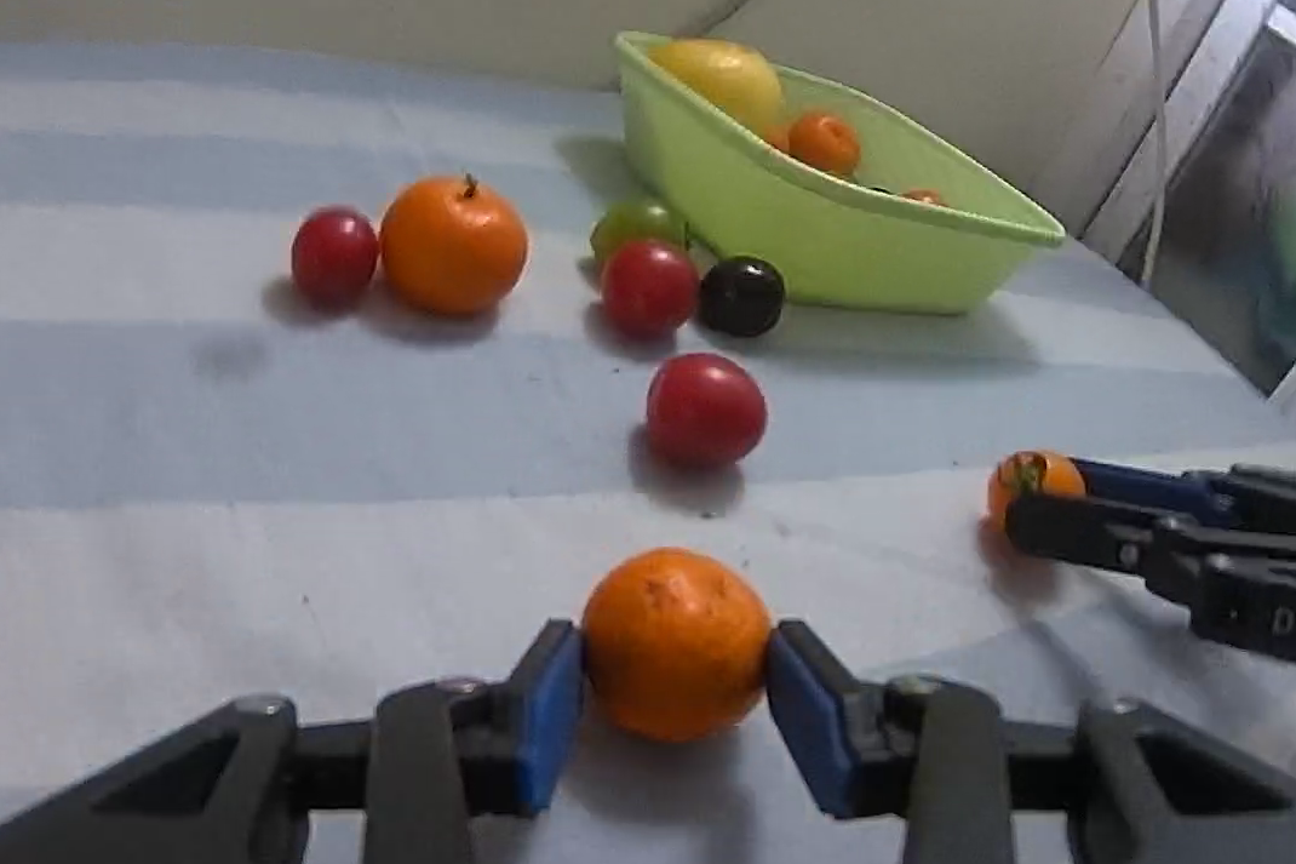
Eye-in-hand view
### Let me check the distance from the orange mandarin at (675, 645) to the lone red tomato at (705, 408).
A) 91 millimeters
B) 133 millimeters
A) 91 millimeters

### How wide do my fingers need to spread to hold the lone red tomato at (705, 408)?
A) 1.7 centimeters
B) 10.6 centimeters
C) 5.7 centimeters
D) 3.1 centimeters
D) 3.1 centimeters

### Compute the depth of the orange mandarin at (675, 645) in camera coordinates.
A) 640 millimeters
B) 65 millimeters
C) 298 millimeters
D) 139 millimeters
D) 139 millimeters

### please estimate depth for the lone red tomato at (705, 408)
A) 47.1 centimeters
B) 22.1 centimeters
B) 22.1 centimeters

